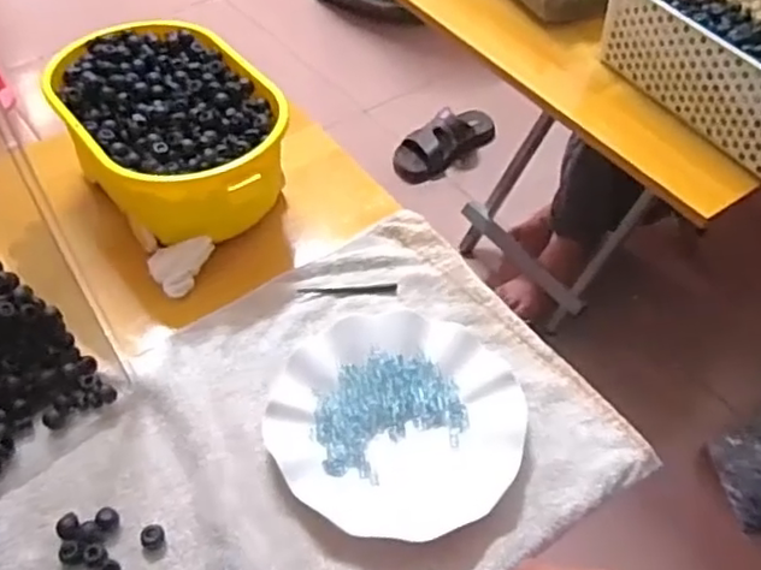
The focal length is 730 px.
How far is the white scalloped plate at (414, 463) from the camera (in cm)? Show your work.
Opposite edges: (261, 421), (528, 421)
Real size ~ 19.8 cm
Apparent size = 528 - 261 = 267 px
Distance from the camera = focal length * real size / apparent size = 730 * 19.8 / 267 = 54.1 cm
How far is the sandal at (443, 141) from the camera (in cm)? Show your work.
Opposite edges: (397, 175), (486, 113)
Real size ~ 22.4 cm
Apparent size = sqrt((486 - 397)**2 + (175 - 113)**2) = 108 px
Distance from the camera = focal length * real size / apparent size = 730 * 22.4 / 108 = 151.4 cm
